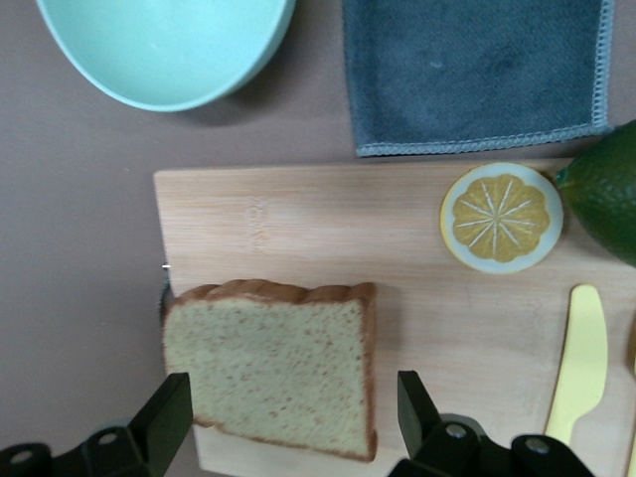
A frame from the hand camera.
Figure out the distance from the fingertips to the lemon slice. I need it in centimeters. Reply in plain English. The gap between the jaw tips and the lemon slice is about 13.2 centimeters.
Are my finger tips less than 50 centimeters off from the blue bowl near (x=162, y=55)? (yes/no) Yes.
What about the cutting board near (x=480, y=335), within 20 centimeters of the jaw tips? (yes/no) Yes.
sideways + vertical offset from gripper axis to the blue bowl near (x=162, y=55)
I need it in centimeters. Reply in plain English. To line the gripper up with the blue bowl near (x=162, y=55) in its own frame, it should move 7.8 centimeters to the left and 15.7 centimeters up.
